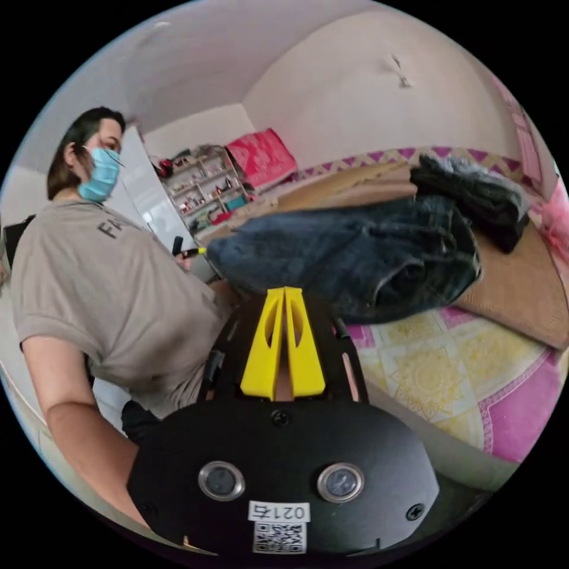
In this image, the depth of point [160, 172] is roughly 81.5in.
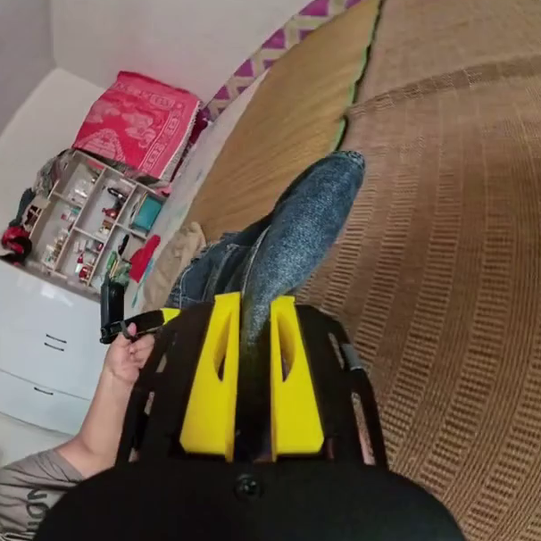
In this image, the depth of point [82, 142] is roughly 85.1in.
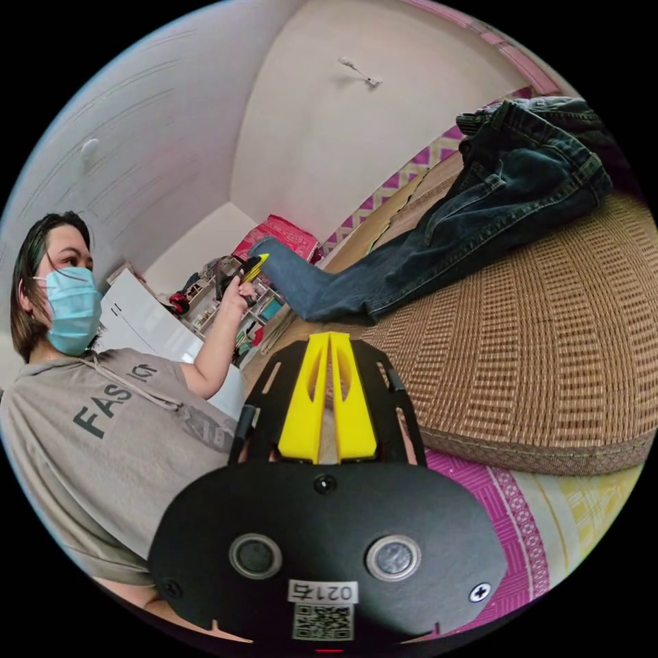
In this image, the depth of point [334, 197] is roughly 95.8in.
